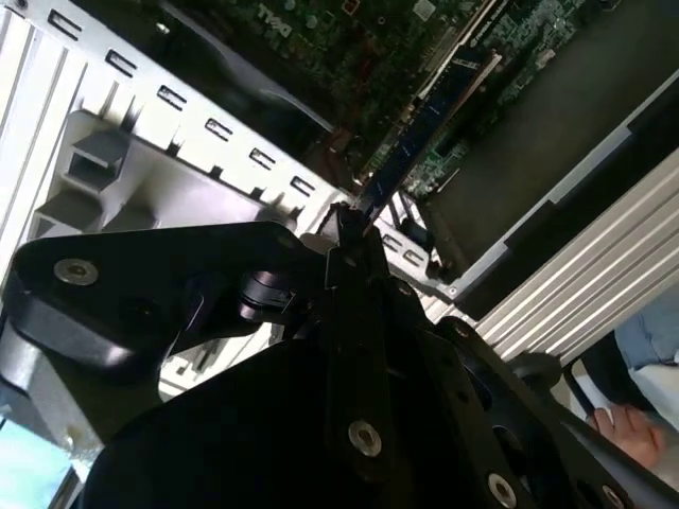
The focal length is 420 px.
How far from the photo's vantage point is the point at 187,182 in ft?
1.21

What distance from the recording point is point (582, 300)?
1.486 ft

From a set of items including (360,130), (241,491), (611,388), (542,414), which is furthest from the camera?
(611,388)

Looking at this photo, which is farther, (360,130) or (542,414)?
(360,130)

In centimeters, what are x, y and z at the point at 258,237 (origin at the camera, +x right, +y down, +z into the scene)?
(-2.0, -0.4, 10.5)

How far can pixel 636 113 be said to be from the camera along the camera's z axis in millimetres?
191

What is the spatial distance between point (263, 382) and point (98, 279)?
0.03 meters

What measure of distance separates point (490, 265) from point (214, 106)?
0.16 meters

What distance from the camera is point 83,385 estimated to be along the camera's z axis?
0.06 m

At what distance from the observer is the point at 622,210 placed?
15.68 inches

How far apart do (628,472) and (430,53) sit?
458 millimetres

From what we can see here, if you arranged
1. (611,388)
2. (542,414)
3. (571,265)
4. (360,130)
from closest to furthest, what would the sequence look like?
(542,414)
(360,130)
(571,265)
(611,388)

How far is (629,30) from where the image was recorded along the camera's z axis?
0.26 m

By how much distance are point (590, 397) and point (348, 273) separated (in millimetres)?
1095

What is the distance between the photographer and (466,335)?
4.46 inches

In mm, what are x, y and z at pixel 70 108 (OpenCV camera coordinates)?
(-217, -118, 337)

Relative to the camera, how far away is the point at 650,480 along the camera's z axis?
1.397 feet

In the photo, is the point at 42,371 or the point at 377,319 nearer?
the point at 42,371

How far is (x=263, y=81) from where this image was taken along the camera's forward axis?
0.19 m

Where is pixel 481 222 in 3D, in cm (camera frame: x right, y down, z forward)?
(9.9, -2.2, 29.1)

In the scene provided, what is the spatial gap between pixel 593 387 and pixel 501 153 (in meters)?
0.89

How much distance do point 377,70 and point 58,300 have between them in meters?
0.30
